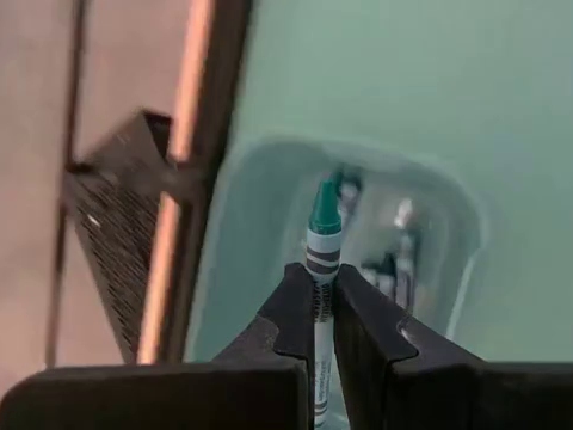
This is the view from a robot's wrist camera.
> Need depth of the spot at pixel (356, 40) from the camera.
203 mm.
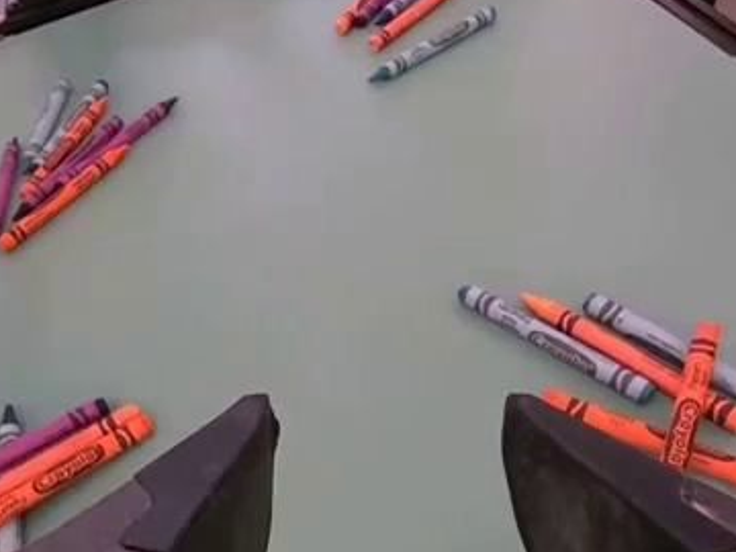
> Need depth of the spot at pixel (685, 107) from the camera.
351 mm.
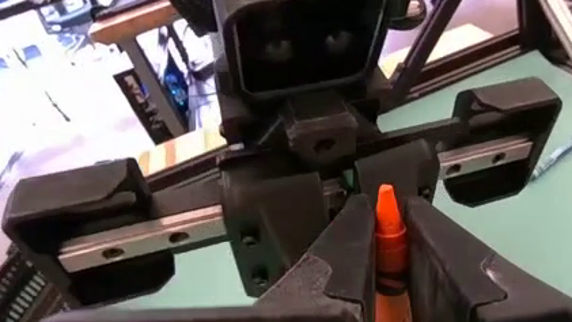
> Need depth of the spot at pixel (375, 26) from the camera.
141 mm.
